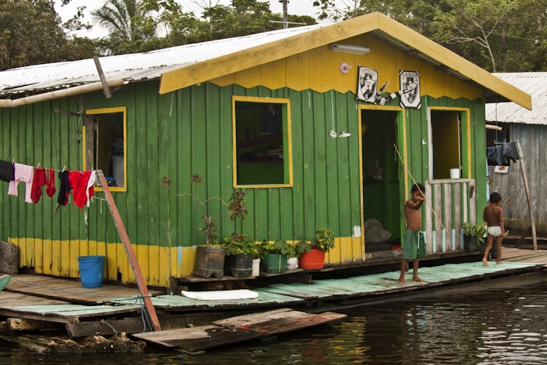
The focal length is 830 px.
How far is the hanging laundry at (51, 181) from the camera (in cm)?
1146.9
